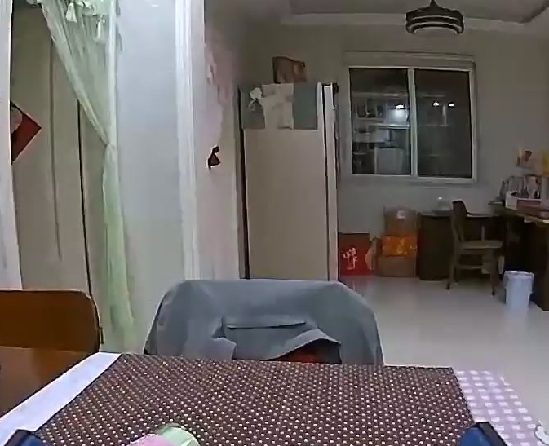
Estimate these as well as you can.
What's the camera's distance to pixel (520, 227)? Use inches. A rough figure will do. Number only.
158
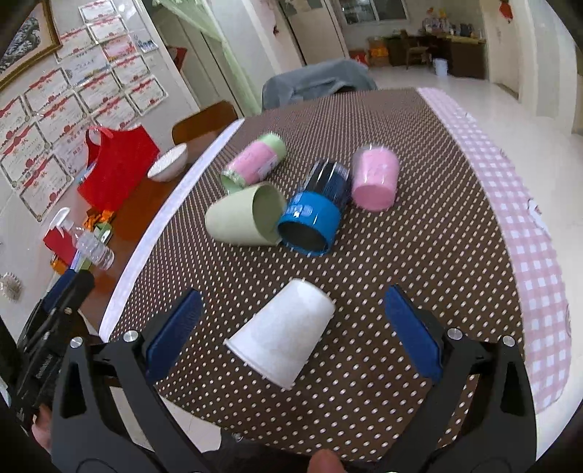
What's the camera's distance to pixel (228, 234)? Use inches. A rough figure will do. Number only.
11
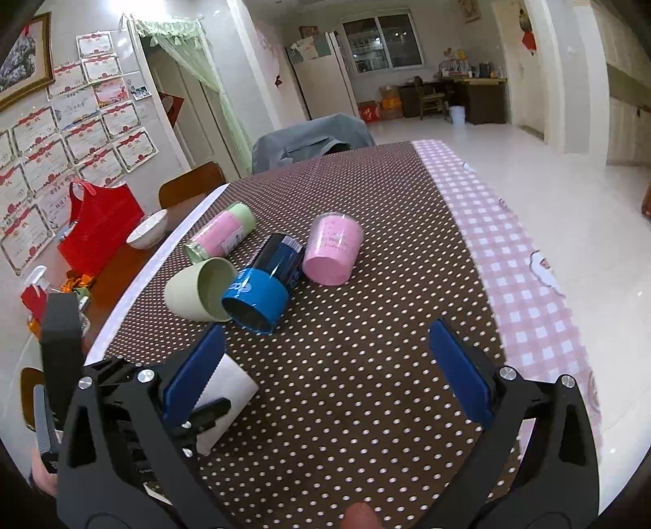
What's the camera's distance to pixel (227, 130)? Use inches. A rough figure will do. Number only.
82
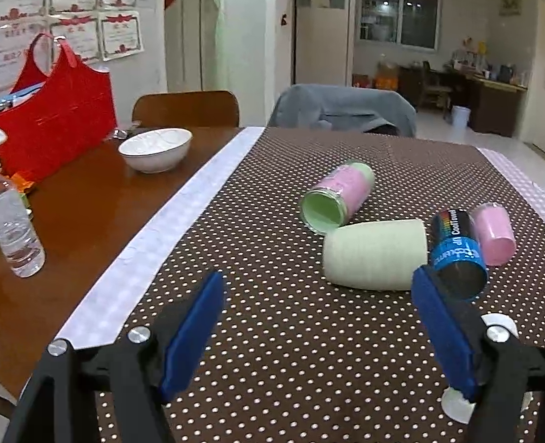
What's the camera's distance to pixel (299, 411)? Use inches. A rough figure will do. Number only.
9
